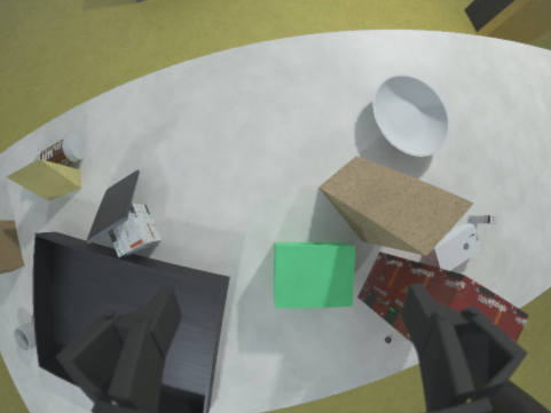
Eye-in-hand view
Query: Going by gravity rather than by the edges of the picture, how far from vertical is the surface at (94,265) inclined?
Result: approximately 90°
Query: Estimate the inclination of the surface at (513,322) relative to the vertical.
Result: approximately 90°
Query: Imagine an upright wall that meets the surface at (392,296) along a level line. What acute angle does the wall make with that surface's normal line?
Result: approximately 90°
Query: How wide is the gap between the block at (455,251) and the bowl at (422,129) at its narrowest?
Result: approximately 13.2 centimetres
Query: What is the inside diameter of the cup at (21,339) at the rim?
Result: approximately 4.6 centimetres
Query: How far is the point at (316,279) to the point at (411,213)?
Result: approximately 14.0 centimetres
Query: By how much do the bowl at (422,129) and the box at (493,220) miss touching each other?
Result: approximately 13.1 centimetres
